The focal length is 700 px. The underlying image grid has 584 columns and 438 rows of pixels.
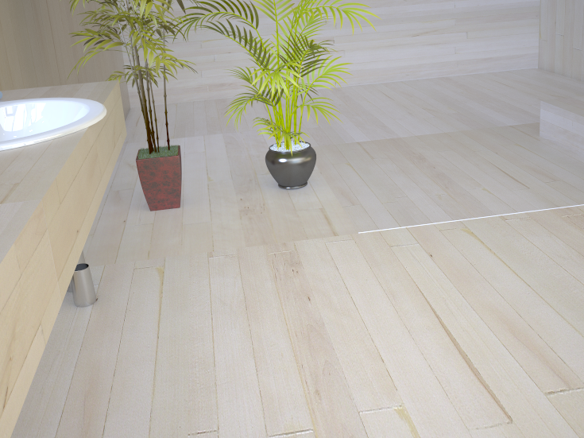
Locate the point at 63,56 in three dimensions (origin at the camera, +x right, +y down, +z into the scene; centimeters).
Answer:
(-134, -95, 409)

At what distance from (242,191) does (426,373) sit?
1.82 meters

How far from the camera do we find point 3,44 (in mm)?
2881

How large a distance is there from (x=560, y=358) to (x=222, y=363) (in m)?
0.95

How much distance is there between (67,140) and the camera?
56.9 inches

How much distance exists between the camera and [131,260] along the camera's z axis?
9.29 feet

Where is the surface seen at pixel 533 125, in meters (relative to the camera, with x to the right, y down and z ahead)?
(1.89, -0.73, 5.43)

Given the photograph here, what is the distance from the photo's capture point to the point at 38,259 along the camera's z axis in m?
1.02

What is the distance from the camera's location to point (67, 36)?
431cm

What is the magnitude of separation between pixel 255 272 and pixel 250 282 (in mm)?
87

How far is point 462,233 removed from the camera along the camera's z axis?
2827mm

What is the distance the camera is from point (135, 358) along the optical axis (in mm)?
2126

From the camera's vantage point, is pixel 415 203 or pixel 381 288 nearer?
pixel 381 288

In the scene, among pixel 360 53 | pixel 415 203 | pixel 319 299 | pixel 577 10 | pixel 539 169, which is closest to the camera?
pixel 319 299

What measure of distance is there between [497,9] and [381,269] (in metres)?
5.92

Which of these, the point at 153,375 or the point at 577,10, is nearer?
the point at 153,375

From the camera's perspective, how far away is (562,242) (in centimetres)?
267

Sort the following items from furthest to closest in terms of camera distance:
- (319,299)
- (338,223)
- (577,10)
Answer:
1. (577,10)
2. (338,223)
3. (319,299)

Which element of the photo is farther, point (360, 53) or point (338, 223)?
point (360, 53)

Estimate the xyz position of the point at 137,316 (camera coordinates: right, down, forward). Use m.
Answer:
(-0.51, 0.32, 2.37)

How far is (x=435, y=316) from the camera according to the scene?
2216mm

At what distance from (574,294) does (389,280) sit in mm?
606

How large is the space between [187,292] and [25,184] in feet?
4.57
